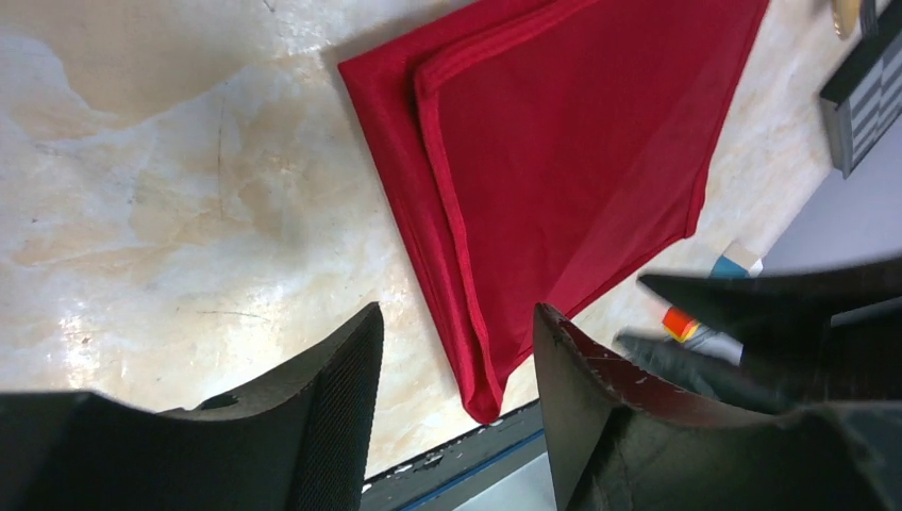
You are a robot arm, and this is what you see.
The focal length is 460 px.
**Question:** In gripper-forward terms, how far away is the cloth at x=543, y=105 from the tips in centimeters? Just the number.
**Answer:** 8.2

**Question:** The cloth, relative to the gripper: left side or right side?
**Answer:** right

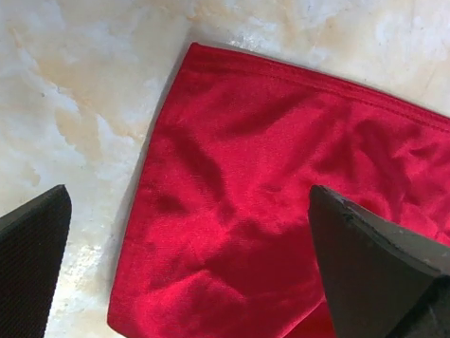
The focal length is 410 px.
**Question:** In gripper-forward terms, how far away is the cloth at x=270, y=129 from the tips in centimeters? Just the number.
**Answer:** 4.7

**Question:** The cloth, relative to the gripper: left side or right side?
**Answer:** right

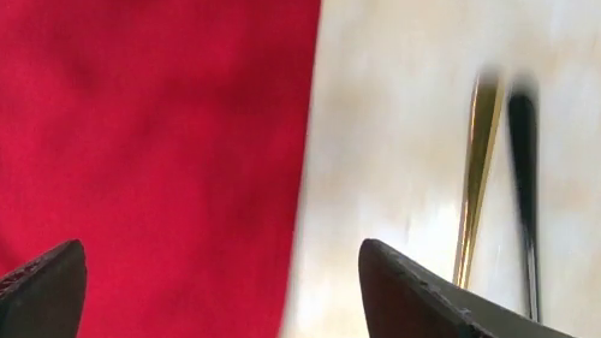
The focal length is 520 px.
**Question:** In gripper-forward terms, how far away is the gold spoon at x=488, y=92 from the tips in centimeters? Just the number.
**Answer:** 8.4

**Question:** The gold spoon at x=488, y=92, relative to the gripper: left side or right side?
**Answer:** right

